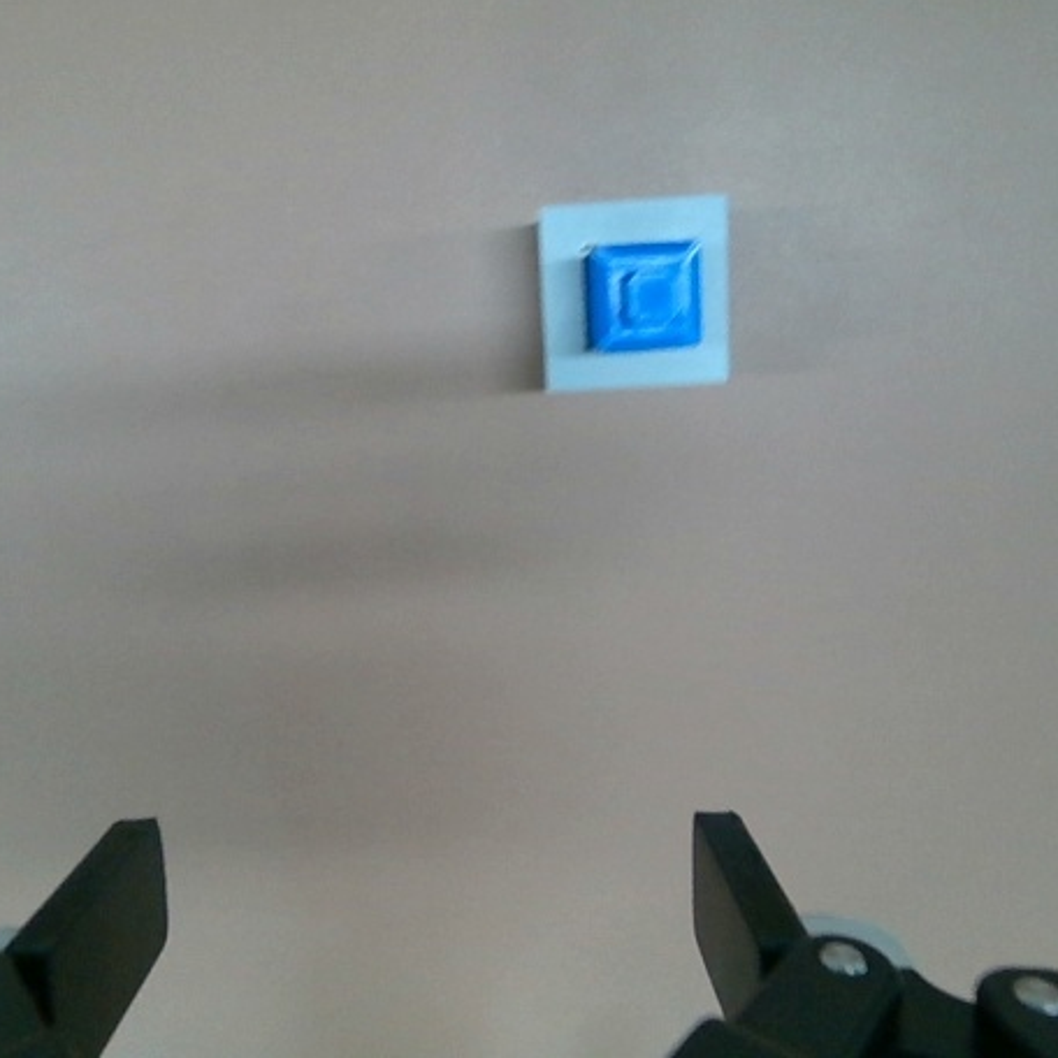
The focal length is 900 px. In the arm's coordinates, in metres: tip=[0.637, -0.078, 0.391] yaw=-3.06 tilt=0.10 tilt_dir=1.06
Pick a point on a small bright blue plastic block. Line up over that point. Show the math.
Small bright blue plastic block: pixel (646, 281)
Going straight down, the gripper lands at: (515, 453)
Error right in the picture ≈ 0.067 m
Error up in the picture ≈ 0.097 m
Picture right, in the arm's axes = (cos(yaw), sin(yaw)) = (cos(-3.06), sin(-3.06)) = (-0.997, -0.082)
Picture up, in the arm's axes = (-sin(yaw), cos(yaw)) = (0.082, -0.997)
Move = error right × picture right + error up × picture up = 0.067 × (-0.997, -0.082) + 0.097 × (0.082, -0.997) = (-0.059, -0.102) m
Goal = tip + move = (0.637, -0.078) + (-0.059, -0.102) = (0.578, -0.180) m
Length of the move = √((-0.059)² + (-0.102)²) = 0.118 m
Lined up already (within 0.02 m)? 0.118 ≥ 0.02, so no
